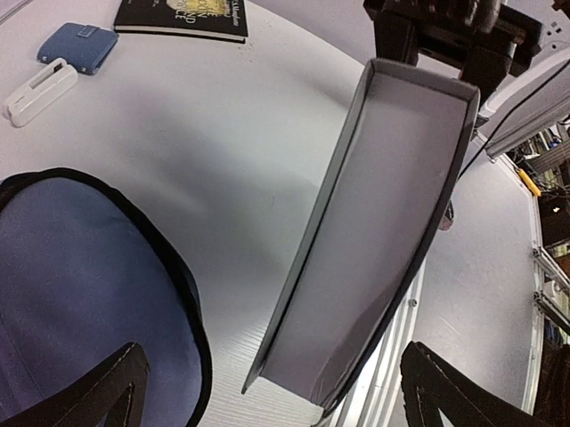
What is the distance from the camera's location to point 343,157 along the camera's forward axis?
116mm

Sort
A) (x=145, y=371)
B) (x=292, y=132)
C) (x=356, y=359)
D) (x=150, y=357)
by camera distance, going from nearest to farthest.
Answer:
(x=145, y=371) → (x=356, y=359) → (x=150, y=357) → (x=292, y=132)

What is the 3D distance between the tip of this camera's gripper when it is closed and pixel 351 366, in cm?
3.9

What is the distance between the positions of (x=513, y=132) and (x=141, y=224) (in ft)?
2.49

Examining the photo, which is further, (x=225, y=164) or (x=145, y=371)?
(x=225, y=164)

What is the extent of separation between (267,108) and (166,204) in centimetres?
20.1

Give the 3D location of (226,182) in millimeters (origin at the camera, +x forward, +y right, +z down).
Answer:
(352, -60, -30)

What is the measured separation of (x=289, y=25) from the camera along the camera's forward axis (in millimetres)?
516

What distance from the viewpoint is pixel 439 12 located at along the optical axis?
0.11 m

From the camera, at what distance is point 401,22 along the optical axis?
0.12 meters

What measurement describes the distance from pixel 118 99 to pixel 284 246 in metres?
0.28

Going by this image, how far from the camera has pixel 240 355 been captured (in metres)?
0.29

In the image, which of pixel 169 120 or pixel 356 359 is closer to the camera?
pixel 356 359

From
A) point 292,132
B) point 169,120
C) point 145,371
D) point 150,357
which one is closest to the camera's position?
point 145,371

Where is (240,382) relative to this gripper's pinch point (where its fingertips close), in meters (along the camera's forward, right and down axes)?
(0.183, -0.039, 0.128)

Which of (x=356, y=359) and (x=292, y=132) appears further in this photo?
(x=292, y=132)

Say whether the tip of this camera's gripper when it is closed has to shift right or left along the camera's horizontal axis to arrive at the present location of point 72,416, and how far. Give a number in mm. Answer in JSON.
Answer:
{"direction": "left", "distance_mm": 48}

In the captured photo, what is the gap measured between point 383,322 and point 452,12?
148mm

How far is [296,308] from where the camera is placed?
12.2 cm

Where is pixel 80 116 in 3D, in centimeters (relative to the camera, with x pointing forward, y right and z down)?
(31.0, -24.4, -11.3)

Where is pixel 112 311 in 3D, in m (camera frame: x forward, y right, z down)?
(0.225, -0.142, 0.090)

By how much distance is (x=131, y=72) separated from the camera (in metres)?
0.36

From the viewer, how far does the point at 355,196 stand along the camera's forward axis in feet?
0.38

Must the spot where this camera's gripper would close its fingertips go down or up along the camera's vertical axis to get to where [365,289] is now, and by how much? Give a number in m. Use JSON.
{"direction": "up", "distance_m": 0.020}

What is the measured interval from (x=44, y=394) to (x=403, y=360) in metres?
0.29

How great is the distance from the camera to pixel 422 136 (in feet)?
0.34

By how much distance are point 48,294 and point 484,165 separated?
2.675ft
